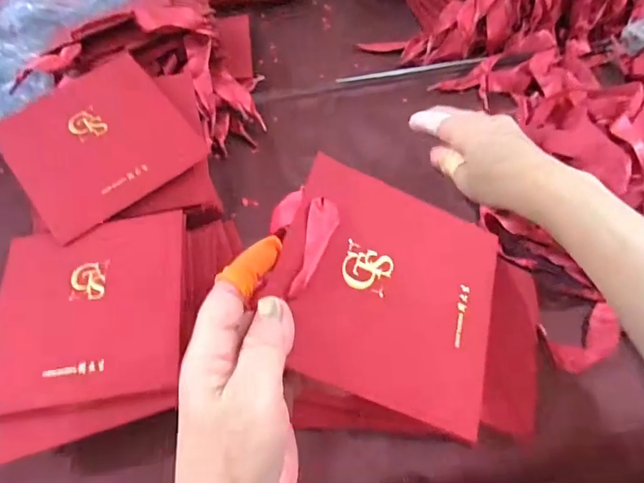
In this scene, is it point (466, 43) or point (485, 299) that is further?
point (466, 43)

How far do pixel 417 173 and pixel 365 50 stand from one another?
0.22 meters

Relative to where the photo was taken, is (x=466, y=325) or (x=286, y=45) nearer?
(x=466, y=325)

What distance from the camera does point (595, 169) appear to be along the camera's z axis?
400 mm

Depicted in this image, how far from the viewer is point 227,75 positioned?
0.53 m

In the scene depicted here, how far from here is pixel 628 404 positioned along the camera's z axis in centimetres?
34.5

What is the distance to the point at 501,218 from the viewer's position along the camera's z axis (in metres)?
0.43

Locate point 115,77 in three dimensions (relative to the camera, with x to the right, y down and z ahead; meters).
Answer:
(-0.192, -0.153, 0.432)

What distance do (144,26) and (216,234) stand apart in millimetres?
226

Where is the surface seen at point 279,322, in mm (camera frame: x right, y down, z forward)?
(-21, 41, 234)

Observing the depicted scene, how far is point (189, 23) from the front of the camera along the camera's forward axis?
468 mm

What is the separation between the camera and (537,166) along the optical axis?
0.34 m

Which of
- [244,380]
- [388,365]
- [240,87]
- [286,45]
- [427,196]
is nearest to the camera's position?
[244,380]

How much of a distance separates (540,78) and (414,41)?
0.16 m

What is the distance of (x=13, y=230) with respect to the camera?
451 millimetres

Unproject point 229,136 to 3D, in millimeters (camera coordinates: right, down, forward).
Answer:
(-101, -114, 503)

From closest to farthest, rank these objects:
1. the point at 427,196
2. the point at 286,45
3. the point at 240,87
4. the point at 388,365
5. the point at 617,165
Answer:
the point at 388,365, the point at 617,165, the point at 427,196, the point at 240,87, the point at 286,45

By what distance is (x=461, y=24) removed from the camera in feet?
1.74

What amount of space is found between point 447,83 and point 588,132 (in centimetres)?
17.7

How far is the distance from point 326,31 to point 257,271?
47.8 cm

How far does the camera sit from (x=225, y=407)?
0.21 m

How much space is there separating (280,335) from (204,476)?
2.73 inches

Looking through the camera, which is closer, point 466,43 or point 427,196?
point 427,196
